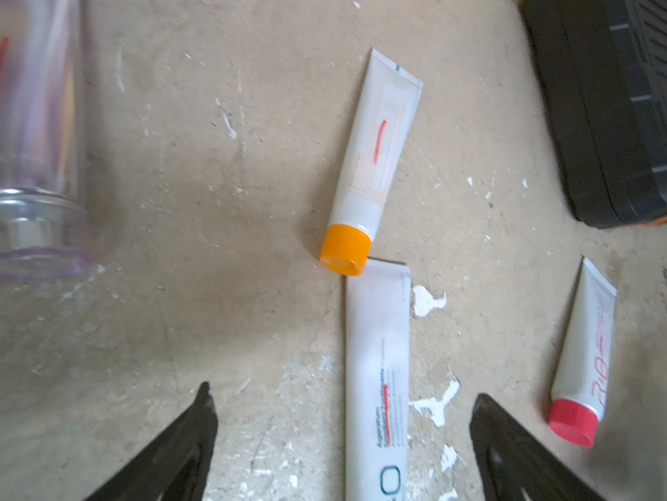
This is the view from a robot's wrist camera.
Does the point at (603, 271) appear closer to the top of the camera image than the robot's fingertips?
yes

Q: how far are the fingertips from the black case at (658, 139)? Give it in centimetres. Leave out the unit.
32.4

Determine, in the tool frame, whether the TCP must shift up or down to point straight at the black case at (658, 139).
up

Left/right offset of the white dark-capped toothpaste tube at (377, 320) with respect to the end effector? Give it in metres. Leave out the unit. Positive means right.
0.018

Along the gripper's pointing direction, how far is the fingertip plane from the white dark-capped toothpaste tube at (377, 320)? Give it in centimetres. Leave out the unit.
7.8

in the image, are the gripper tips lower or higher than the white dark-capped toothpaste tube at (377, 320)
lower

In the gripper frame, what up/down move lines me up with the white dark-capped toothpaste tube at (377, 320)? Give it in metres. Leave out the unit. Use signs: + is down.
0.028

